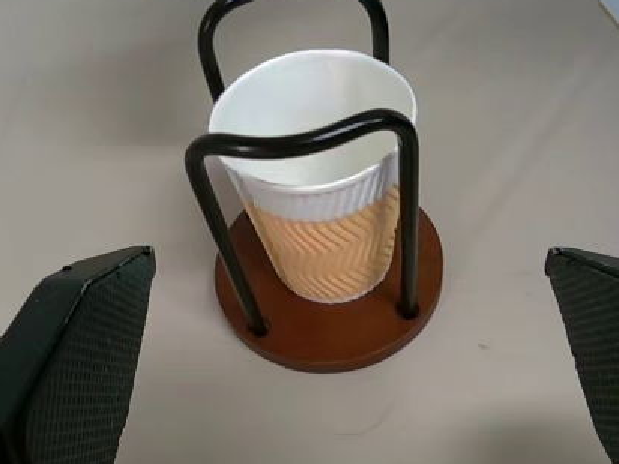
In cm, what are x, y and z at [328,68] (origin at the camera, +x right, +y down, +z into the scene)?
(0.7, -6.2, 22.2)

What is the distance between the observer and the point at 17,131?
378 mm

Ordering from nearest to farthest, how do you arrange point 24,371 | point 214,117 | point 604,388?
1. point 24,371
2. point 604,388
3. point 214,117

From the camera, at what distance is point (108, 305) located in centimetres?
8.2

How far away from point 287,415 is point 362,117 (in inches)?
5.69

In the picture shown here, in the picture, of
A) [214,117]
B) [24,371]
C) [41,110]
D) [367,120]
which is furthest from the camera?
[41,110]

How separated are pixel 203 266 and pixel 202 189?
0.124 metres

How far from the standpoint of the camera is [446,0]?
0.401m

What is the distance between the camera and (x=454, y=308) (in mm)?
271

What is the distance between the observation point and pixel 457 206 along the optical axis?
0.303m

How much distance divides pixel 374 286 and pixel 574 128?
6.11 inches

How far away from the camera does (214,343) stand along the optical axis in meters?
0.273

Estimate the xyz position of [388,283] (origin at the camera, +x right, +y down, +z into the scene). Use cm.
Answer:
(3.4, 2.2, 26.0)

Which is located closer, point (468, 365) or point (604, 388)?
point (604, 388)

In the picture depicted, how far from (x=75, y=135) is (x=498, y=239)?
259 mm

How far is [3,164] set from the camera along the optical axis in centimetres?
36.2

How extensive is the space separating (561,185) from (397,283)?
0.358 ft

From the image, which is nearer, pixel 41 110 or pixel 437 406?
pixel 437 406

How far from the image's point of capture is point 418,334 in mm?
264

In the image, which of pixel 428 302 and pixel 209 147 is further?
pixel 428 302

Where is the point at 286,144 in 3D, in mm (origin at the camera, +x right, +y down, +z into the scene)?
(-6, -23, 153)

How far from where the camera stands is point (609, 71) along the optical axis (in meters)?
0.344

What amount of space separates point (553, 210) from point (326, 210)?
15.5 cm
